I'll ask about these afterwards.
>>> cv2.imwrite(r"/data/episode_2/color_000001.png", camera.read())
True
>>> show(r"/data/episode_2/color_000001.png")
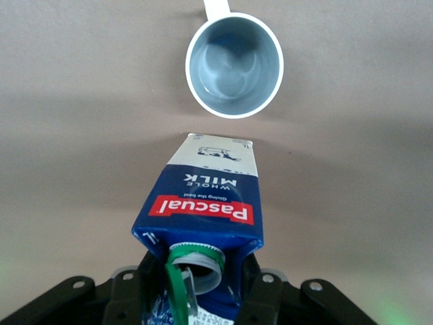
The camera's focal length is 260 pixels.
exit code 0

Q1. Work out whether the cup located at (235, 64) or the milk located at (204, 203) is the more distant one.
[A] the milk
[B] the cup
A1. [B] the cup

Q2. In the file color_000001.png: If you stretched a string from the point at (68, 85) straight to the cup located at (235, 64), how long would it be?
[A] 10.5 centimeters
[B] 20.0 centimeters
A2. [B] 20.0 centimeters

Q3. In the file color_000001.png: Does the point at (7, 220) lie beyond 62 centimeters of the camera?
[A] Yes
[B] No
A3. [B] No

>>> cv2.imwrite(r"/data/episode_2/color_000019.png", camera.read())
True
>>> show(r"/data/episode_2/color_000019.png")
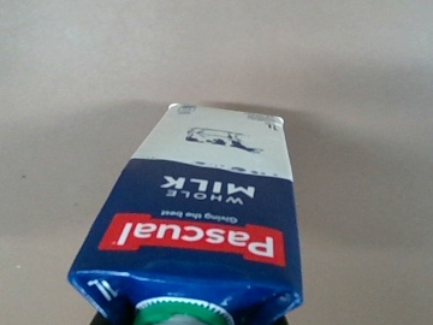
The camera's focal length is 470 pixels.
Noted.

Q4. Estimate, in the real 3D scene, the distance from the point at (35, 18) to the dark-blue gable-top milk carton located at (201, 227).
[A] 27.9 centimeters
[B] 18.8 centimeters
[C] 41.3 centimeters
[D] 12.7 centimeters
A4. [A] 27.9 centimeters

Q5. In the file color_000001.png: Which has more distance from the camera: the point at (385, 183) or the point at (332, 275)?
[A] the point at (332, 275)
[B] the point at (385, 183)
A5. [A] the point at (332, 275)

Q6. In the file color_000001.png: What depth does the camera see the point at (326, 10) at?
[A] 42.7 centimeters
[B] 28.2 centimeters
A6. [B] 28.2 centimeters

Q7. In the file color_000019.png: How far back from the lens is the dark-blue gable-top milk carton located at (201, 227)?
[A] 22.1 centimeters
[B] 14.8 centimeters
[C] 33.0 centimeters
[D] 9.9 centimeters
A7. [B] 14.8 centimeters

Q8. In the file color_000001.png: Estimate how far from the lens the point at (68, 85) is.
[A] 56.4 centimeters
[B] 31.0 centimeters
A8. [B] 31.0 centimeters

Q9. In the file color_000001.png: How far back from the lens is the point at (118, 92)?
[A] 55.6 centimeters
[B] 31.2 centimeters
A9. [B] 31.2 centimeters

